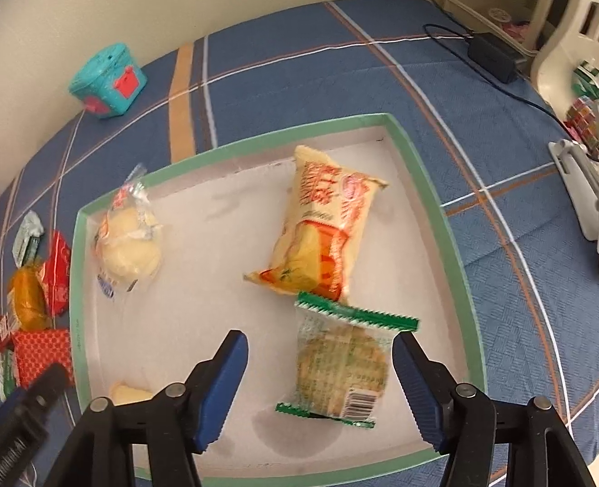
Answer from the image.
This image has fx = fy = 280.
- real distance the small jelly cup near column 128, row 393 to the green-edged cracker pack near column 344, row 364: 15.1 cm.
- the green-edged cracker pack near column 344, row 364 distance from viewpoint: 13.5 cm.
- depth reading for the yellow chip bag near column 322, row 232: 14.9 cm.
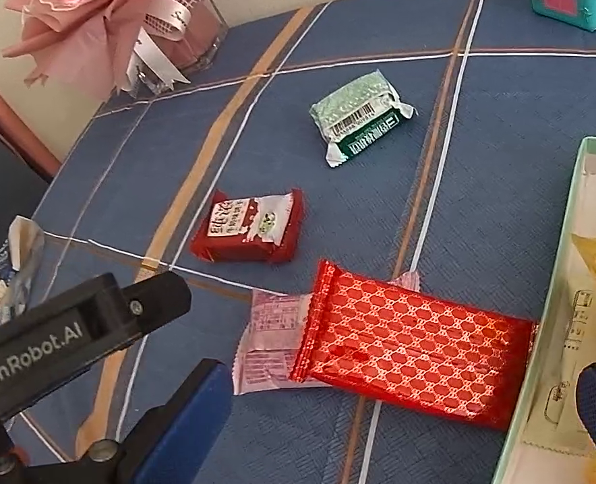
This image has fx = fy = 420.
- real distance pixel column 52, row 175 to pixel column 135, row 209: 127.8 cm.
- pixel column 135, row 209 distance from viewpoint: 41.5 cm.
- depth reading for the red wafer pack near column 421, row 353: 17.9 cm.
